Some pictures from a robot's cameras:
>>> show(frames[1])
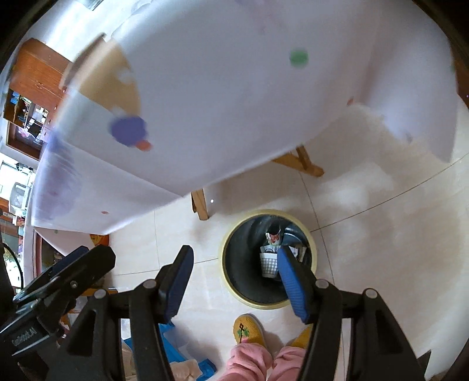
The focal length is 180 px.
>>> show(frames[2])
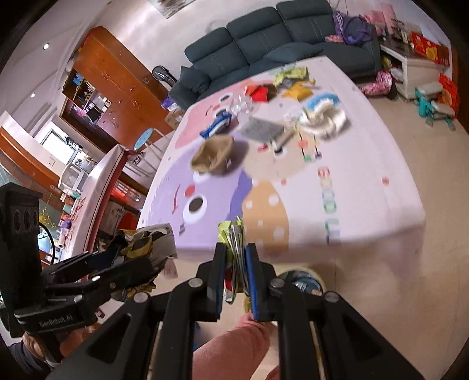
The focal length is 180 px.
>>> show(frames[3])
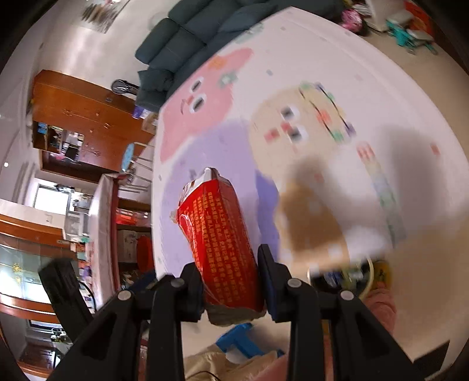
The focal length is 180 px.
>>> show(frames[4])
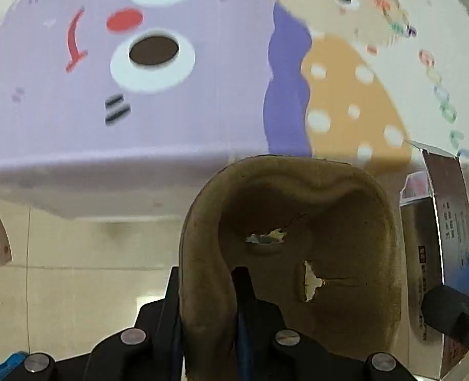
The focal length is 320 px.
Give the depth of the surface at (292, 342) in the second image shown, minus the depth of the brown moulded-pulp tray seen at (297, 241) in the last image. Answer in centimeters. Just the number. -10
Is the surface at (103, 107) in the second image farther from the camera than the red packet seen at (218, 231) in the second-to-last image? Yes.
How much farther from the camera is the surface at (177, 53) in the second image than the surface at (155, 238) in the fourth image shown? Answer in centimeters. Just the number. 83
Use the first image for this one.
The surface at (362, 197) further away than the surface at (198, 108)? Yes.
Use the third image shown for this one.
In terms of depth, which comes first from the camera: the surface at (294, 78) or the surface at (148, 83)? surface at (294, 78)
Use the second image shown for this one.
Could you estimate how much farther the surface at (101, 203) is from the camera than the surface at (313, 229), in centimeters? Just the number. 72
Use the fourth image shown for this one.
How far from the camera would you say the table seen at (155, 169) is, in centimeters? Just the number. 22
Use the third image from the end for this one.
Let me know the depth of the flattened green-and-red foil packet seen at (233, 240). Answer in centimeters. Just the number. 13
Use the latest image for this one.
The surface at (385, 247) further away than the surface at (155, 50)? No.
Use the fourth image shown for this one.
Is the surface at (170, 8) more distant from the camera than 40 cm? No.
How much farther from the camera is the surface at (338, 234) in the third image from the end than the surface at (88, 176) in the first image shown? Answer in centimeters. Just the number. 8
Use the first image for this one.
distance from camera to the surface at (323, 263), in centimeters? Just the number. 54
